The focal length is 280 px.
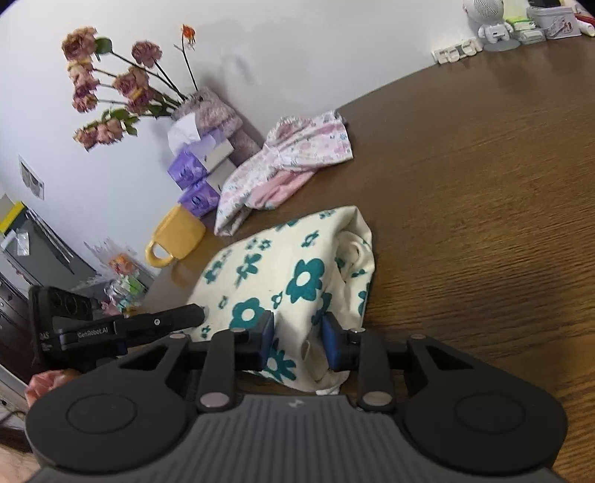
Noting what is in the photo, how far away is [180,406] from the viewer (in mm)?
51

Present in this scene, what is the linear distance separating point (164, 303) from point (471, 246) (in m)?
0.473

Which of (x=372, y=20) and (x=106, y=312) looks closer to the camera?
(x=372, y=20)

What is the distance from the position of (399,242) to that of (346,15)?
519mm

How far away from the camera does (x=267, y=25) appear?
0.466m

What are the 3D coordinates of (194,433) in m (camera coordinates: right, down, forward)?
(-0.020, 0.036, 0.043)

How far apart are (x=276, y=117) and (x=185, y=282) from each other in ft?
1.550

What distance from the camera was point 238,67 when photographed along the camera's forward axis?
22.33 inches

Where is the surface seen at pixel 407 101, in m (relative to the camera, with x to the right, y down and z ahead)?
(0.178, -0.243, 0.376)

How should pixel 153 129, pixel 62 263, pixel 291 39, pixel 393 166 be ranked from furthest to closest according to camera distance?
pixel 62 263 > pixel 153 129 > pixel 291 39 > pixel 393 166

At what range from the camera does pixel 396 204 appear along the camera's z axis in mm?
239

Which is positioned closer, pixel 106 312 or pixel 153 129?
pixel 153 129

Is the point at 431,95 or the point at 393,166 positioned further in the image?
the point at 431,95

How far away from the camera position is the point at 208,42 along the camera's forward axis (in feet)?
1.708

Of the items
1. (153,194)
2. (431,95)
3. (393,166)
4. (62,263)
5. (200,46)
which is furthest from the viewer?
(62,263)

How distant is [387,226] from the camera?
22.9 cm

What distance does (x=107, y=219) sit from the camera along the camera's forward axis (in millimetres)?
1376

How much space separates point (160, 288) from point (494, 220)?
0.568m

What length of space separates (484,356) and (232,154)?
0.653 metres

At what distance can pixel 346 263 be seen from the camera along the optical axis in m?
0.192

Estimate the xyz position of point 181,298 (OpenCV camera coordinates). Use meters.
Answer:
(-0.185, 0.075, 0.415)

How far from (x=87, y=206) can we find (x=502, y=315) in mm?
1904

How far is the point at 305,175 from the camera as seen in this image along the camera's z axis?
39.0 centimetres
